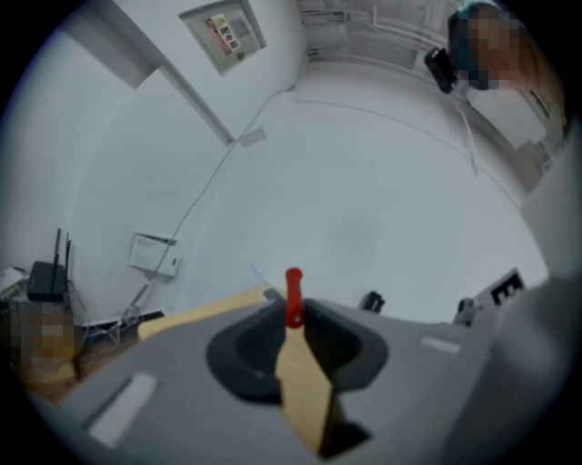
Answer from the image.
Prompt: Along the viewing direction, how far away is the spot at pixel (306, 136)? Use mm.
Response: About 812 millimeters.

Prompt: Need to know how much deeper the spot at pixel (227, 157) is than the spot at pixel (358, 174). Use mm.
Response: About 153 millimeters.

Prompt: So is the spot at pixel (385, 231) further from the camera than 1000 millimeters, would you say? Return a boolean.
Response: False

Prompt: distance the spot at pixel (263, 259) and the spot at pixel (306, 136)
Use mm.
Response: About 840 millimeters.

